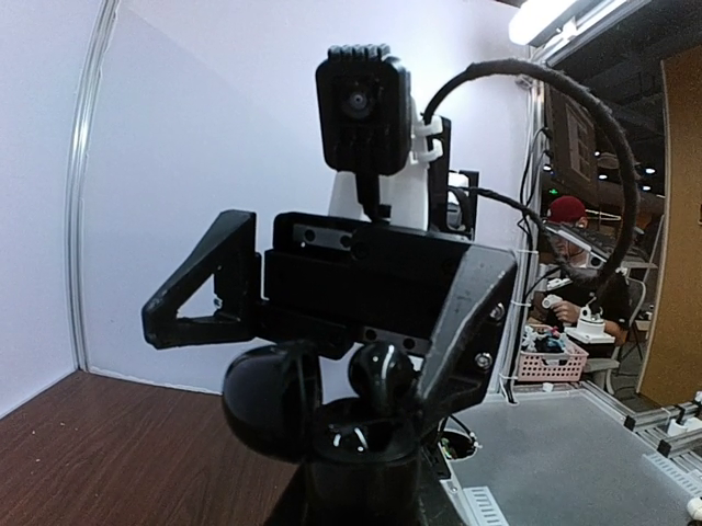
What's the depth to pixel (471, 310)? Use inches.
It's 4.3 in away.
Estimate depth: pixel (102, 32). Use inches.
24.1 in or so.
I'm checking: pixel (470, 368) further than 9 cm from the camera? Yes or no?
yes
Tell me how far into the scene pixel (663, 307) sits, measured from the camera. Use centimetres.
About 217.4 cm.
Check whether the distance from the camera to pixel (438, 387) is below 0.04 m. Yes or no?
no
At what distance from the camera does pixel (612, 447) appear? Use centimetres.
Estimated at 52.3 cm.
